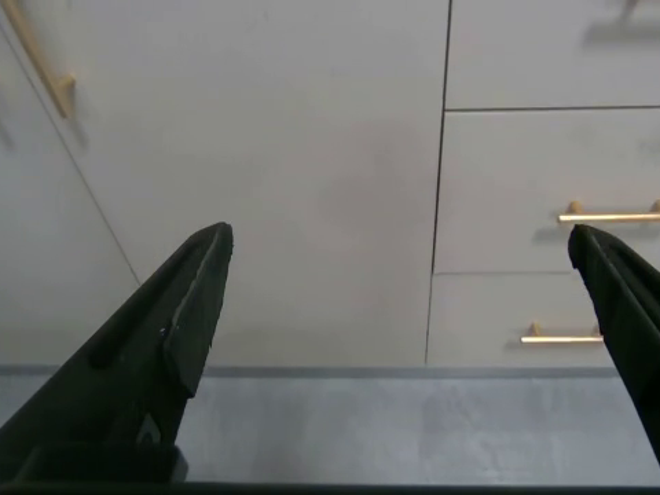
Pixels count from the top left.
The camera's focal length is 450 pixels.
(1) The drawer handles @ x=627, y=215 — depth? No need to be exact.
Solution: Somewhere near 46 cm.
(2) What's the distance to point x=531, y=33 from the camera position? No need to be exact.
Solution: 36 cm.
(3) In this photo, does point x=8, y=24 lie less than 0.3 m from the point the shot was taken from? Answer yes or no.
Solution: No.
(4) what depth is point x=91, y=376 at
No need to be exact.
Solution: 8 cm from the camera.
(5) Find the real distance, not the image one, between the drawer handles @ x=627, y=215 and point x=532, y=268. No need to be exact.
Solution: About 12 cm.
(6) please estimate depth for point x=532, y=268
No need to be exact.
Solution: Estimated at 53 cm.
